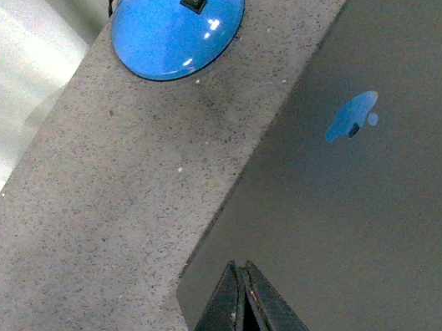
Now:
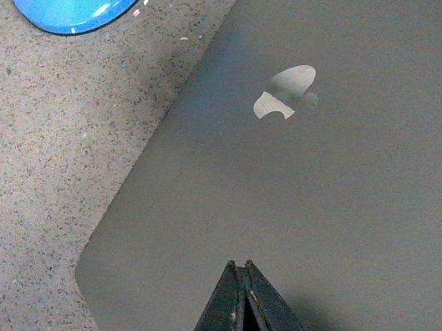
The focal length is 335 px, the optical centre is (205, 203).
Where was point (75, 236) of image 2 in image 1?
[174, 259]
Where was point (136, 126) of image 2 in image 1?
[227, 162]
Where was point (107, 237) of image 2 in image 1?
[204, 261]
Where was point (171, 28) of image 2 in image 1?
[257, 74]
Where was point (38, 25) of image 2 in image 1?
[135, 73]
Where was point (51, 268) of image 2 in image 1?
[153, 287]
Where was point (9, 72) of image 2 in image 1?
[112, 113]
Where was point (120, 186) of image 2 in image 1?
[214, 216]
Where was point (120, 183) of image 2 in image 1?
[214, 213]
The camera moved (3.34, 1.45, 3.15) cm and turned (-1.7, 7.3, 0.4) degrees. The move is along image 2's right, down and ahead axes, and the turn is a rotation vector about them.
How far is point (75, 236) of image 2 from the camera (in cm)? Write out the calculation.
Same point in image 1: (174, 259)
Lens distortion: small
Corrected for the turn = (174, 259) rotated by (1.7, -7.3, -0.4) degrees = (131, 250)
Disparity in x = 131 - 75 = 56 px
Pixels from centre = 131 - 205 = -74 px
Depth = (focal length * move right - pixels from centre * move ahead) / disparity = (335 * 3.34 - (-74) * 3.15) / 56 = (1118.9 - (-233.1)) / 56 = 1352 / 56 = 24.1 cm
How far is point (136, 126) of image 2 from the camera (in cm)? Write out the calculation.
Same point in image 1: (227, 162)
Lens distortion: small
Corrected for the turn = (227, 162) rotated by (1.7, -7.3, -0.4) degrees = (184, 152)
Disparity in x = 184 - 136 = 48 px
Pixels from centre = 184 - 205 = -21 px
Depth = (focal length * move right - pixels from centre * move ahead) / disparity = (335 * 3.34 - (-21) * 3.15) / 48 = (1118.9 - (-66.15)) / 48 = 1185.05 / 48 = 24.7 cm
